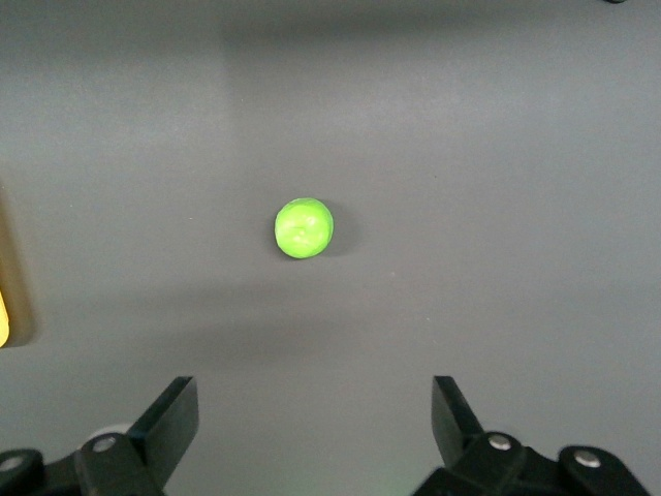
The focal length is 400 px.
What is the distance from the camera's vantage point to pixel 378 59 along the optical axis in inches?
20.13

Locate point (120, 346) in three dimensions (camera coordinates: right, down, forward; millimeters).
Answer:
(-318, 145, 592)

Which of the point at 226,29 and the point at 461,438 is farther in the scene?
the point at 226,29

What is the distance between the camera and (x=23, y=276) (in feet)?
1.87

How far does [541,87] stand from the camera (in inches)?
20.45

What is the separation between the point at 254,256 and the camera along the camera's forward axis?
56.4 centimetres

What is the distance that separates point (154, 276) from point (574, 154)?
0.61m

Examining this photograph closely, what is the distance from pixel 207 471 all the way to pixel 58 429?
24.1cm

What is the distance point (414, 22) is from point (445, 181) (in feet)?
0.68

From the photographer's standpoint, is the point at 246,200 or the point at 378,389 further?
the point at 378,389

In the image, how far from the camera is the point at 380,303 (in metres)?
0.58

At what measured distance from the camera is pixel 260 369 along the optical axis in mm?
601

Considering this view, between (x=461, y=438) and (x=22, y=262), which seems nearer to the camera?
(x=461, y=438)

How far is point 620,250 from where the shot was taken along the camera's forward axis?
22.28 inches

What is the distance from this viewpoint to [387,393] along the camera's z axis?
0.61m

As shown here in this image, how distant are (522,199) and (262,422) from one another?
50.6 centimetres

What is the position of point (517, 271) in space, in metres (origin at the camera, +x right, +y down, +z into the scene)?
(0.265, 0.031, 0.572)
